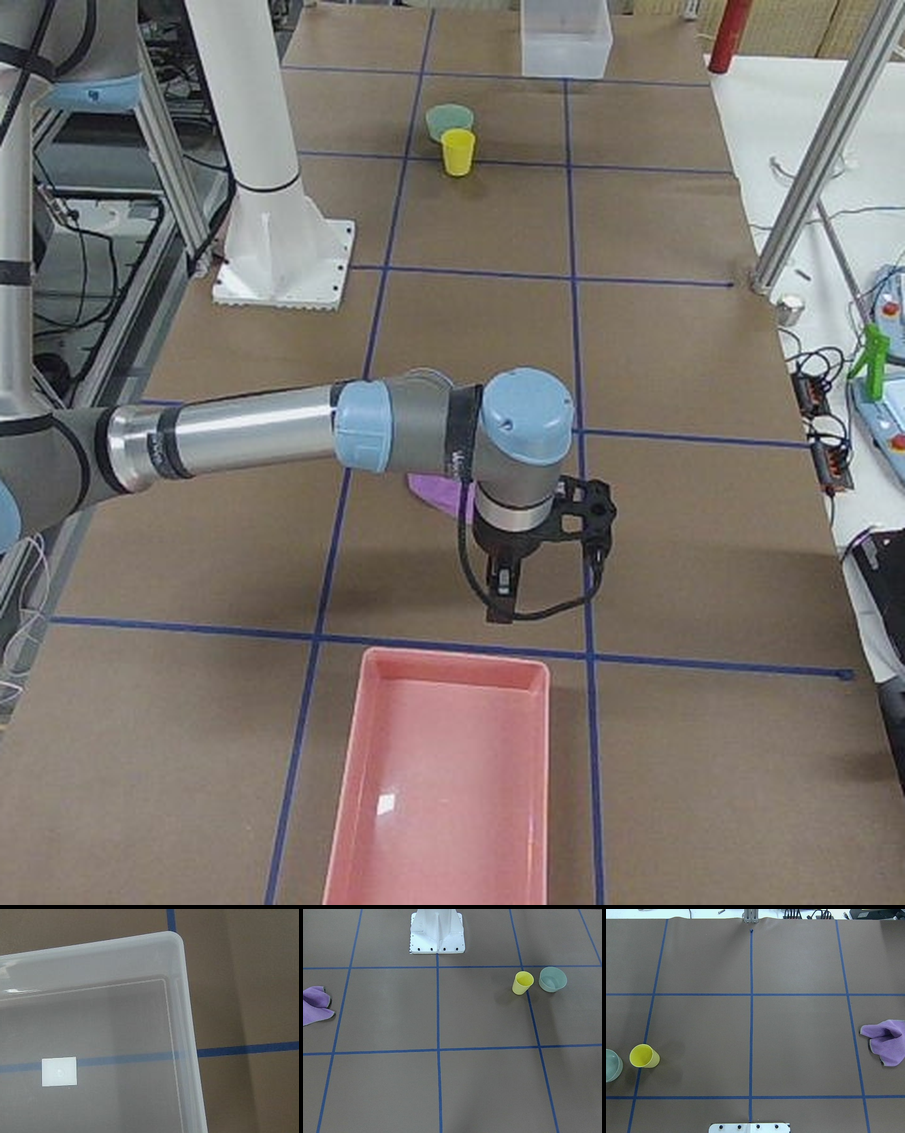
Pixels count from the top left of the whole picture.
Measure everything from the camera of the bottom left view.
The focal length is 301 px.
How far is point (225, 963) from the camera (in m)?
0.38
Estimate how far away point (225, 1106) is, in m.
0.35
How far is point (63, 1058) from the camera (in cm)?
38.4
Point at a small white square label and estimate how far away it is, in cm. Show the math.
Position in the image: (59, 1071)
Edges: (42, 1072), (76, 1071)
Size in the image = √((76 - 42)² + (1072 - 1071)²) = 34 px
True size ≈ 4.6 cm
Depth = focal length · true size / size in the image = 301 · 4.6 / 34 = 40.7 cm
